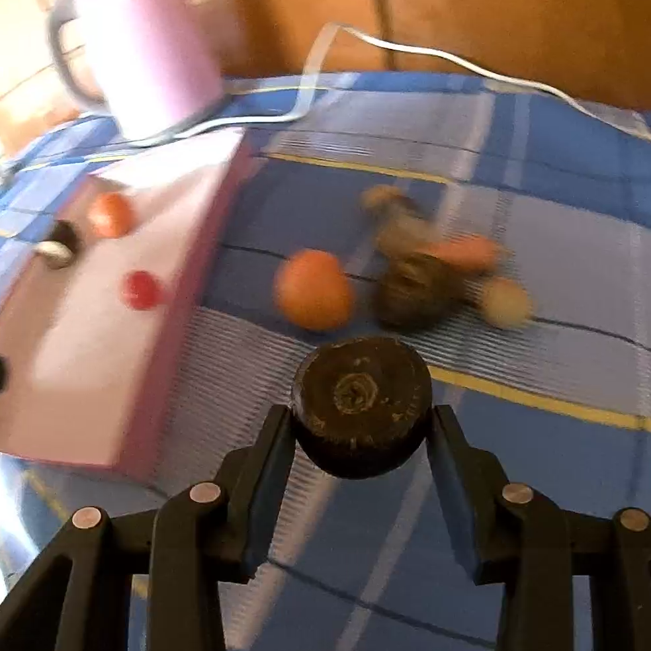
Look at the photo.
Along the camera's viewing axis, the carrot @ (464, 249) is 21 cm out.
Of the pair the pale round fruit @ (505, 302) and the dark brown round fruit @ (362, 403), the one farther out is the pale round fruit.
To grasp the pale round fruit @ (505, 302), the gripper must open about 3 cm.
